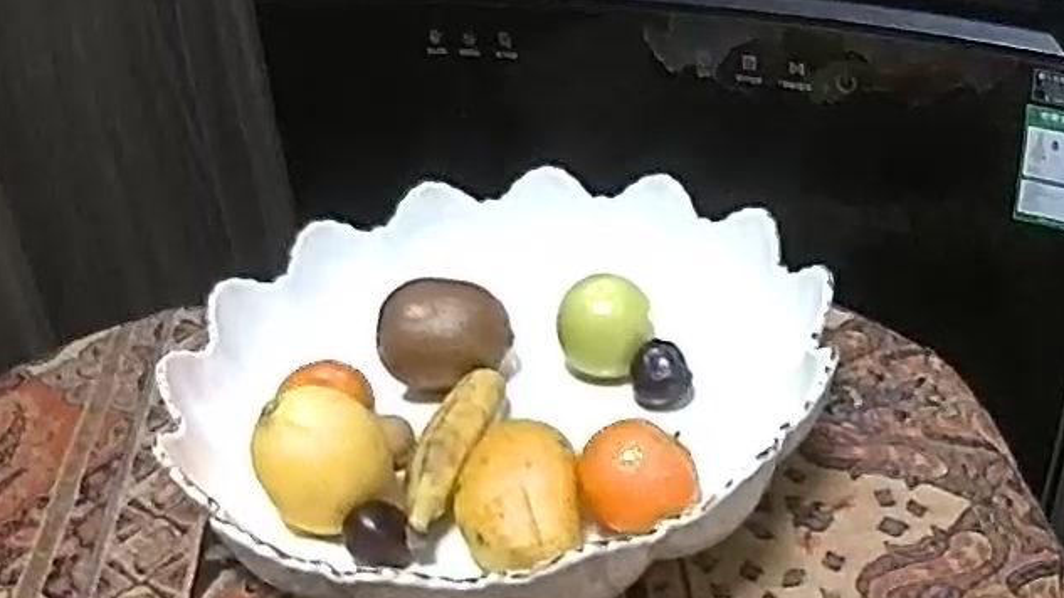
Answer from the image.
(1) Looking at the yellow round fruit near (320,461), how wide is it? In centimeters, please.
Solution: ~5.5 centimeters
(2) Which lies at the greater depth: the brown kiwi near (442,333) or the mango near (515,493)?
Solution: The brown kiwi
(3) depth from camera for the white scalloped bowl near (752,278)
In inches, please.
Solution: ~18.5 inches
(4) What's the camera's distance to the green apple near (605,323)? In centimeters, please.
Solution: ~46.6 centimeters
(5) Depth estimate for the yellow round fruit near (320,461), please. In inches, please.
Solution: ~14.9 inches
